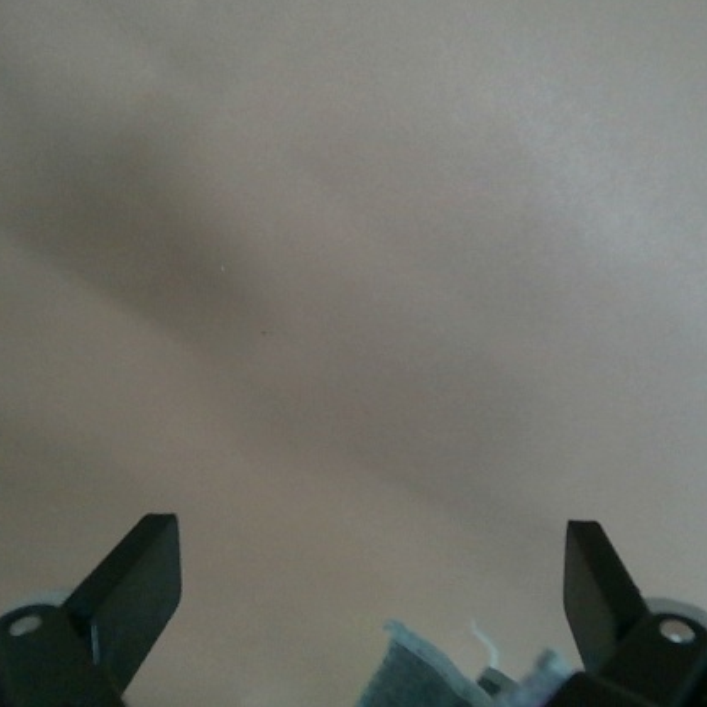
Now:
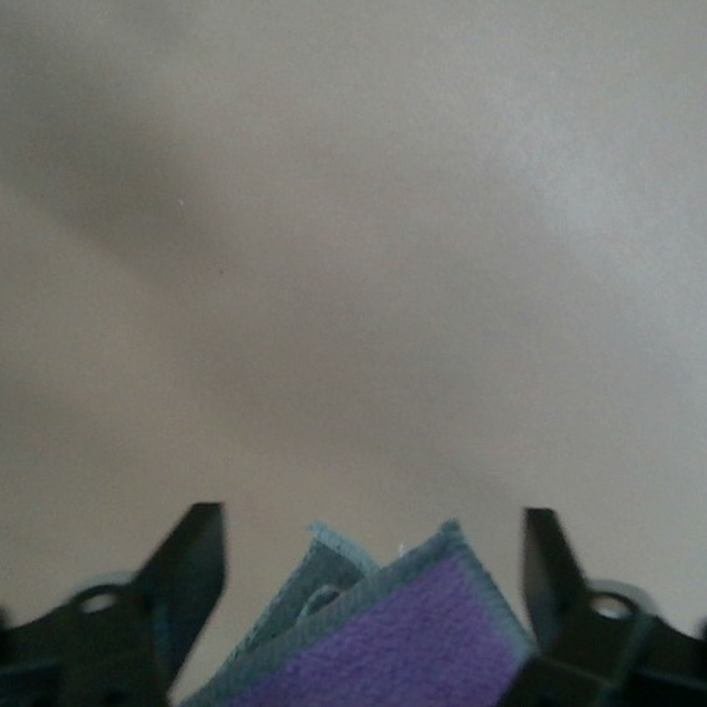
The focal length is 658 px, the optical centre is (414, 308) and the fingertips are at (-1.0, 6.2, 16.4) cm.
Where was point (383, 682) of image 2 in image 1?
out of view
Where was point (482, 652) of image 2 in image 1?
out of view
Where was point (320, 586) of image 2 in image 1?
[403, 692]
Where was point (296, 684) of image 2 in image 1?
out of view
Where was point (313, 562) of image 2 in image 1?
[395, 666]
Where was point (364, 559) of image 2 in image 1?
[448, 668]
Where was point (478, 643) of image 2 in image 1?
out of view
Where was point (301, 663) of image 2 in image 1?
out of view
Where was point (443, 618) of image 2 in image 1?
out of view
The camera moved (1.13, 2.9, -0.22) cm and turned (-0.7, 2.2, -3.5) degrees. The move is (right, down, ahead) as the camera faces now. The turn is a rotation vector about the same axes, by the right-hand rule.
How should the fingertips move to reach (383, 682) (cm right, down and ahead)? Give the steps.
In image 1: out of view, so can't triangulate
Estimated depth ≈ 14.8 cm
Right of the camera = (x - centre x) × depth / focal length = (383 - 414) × 14.8 / 658 = -0.7 cm
Down from the camera = (y - centre y) × depth / focal length = (682 - 308) × 14.8 / 658 = 8.4 cm
From the fingertips = (right, down, depth) - fingertips = (-0.7, 8.4, 14.8) - (-1.0, 6.2, 16.4) = (0.3, 2.2, -1.6) cm
Between the fingers? no
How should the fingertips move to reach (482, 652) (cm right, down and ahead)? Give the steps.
In image 1: out of view, so can't triangulate
Estimated depth ≈ 14.7 cm
Right of the camera = (x - centre x) × depth / focal length = (482 - 414) × 14.7 / 658 = 1.5 cm
Down from the camera = (y - centre y) × depth / focal length = (652 - 308) × 14.7 / 658 = 7.7 cm
From the fingertips = (right, down, depth) - fingertips = (1.5, 7.7, 14.7) - (-1.0, 6.2, 16.4) = (2.5, 1.5, -1.7) cm
Between the fingers? maybe
